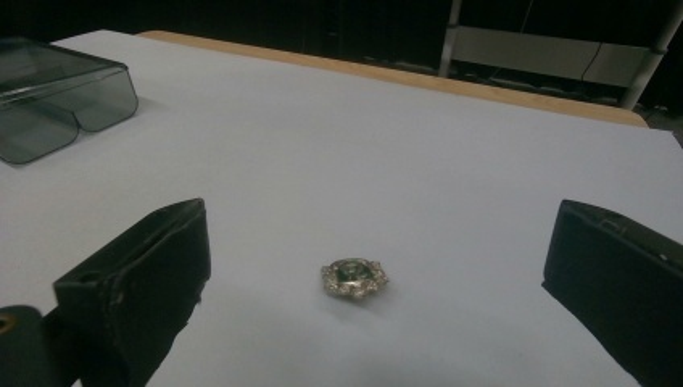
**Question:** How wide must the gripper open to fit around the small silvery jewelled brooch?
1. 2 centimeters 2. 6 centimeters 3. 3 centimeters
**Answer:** 3. 3 centimeters

